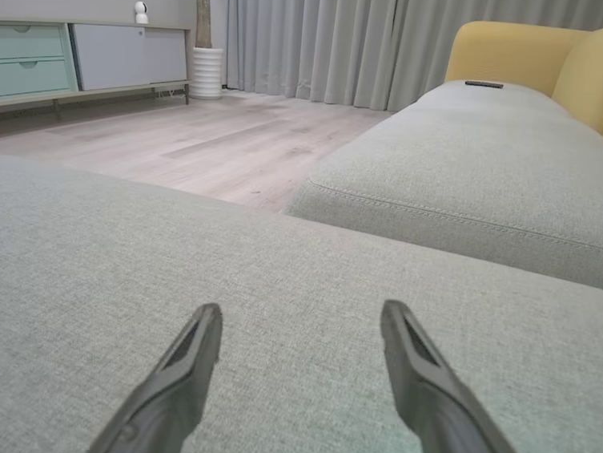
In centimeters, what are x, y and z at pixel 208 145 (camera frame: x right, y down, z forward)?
(-46.5, -39.8, 204.2)

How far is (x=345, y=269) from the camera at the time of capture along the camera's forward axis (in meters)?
0.226

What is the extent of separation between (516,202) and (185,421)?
485mm

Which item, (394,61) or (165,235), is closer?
(165,235)

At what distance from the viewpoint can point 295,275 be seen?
0.210 meters

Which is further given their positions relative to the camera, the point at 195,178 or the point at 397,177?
the point at 195,178

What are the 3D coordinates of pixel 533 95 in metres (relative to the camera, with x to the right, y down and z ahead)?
(0.983, -0.552, 1.759)

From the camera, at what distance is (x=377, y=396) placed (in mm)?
133

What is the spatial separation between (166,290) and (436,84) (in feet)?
11.934

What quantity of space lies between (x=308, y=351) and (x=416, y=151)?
491 millimetres

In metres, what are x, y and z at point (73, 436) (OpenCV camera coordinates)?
(-0.069, 0.063, 0.110)

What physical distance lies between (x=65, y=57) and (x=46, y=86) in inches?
7.46

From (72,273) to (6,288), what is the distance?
29 millimetres

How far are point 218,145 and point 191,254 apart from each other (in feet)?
6.276

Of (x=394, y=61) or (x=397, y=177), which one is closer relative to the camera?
(x=397, y=177)

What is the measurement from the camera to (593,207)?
46.1 centimetres

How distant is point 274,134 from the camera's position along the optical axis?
2.374m

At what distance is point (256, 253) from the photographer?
234 mm

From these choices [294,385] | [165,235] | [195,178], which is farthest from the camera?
[195,178]

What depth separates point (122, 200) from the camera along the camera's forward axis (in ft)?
1.027

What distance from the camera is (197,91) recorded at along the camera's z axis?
3336mm

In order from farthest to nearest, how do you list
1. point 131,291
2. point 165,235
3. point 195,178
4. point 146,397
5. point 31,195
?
1. point 195,178
2. point 31,195
3. point 165,235
4. point 131,291
5. point 146,397

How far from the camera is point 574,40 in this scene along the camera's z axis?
224.2cm
